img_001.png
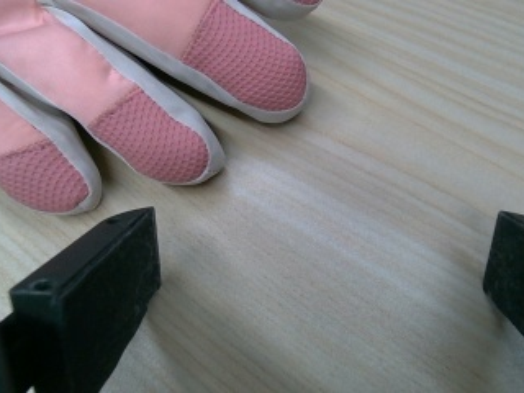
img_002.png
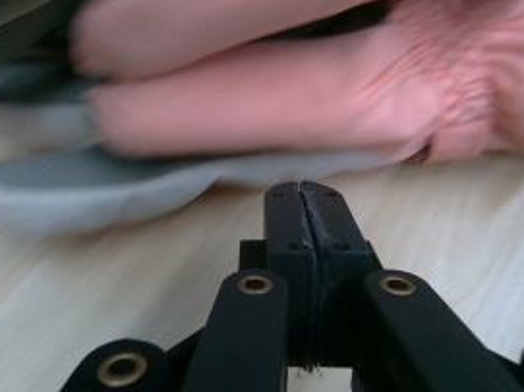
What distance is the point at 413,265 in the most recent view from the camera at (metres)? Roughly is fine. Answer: Approx. 0.15 meters.
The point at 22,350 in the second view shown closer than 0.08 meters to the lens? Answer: No.
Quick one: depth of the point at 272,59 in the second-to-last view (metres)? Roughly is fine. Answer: Approx. 0.10 meters.
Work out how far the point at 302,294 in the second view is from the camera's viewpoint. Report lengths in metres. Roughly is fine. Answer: Approx. 0.08 meters.
